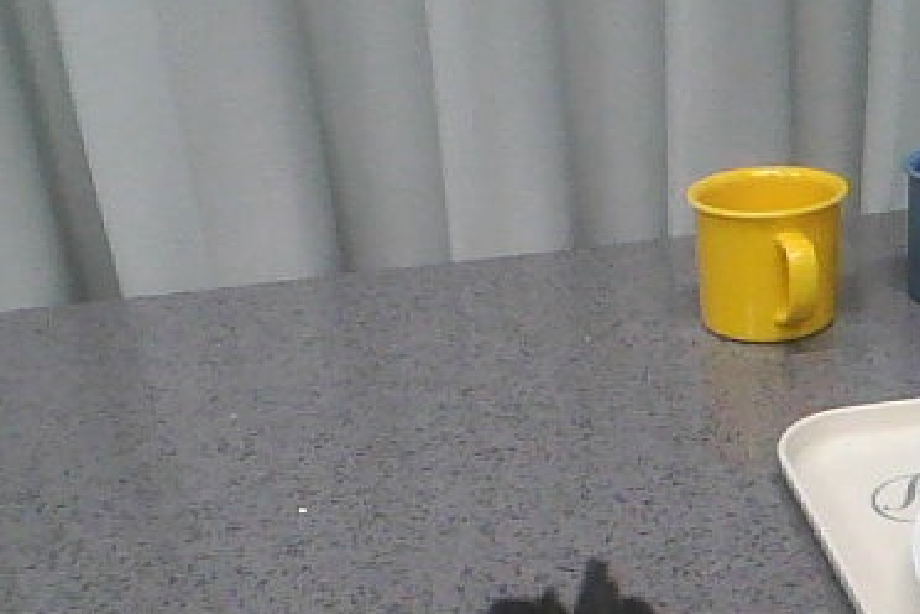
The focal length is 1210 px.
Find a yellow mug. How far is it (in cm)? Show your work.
Position in the image: (767, 224)
Endpoints: (698, 253), (839, 253)
Size in the image = 839 - 698 = 141 px
Actual size ≈ 6.6 cm
Depth = focal length · actual size / size in the image = 1210 · 6.6 / 141 = 56.6 cm
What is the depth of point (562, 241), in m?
0.738
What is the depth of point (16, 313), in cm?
71.6
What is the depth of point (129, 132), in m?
0.681
